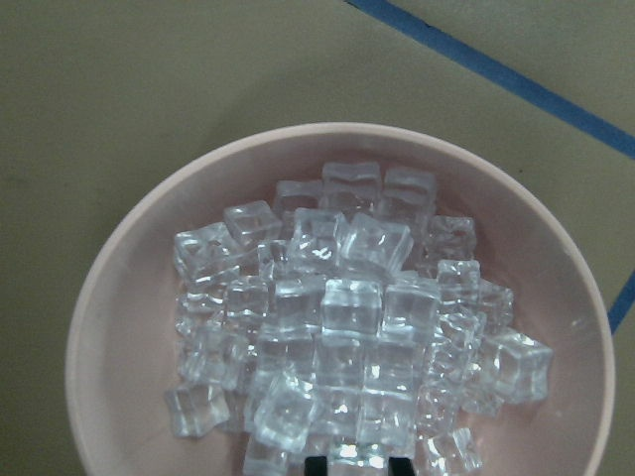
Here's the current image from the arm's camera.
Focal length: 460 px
So how far away from us is pixel x=41, y=196 in this picture?

Approx. 25.8 cm

How far is pixel x=41, y=196 to pixel x=76, y=32?

Approx. 9.2 cm

Does the camera see pixel x=144, y=416 at a greater distance than pixel x=430, y=78?

No

